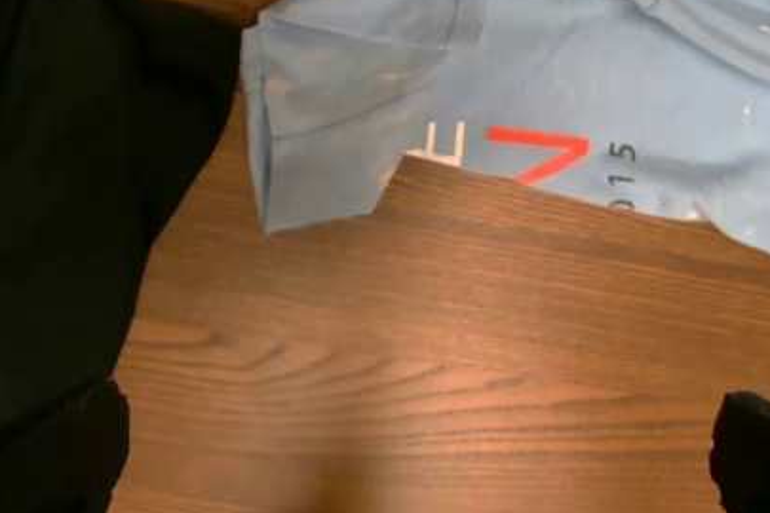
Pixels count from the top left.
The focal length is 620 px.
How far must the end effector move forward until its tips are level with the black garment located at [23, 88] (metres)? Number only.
0.219

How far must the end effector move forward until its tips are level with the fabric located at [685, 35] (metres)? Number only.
0.243

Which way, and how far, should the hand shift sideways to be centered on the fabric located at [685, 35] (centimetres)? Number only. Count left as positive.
-13.1

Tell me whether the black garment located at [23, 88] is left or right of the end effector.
left

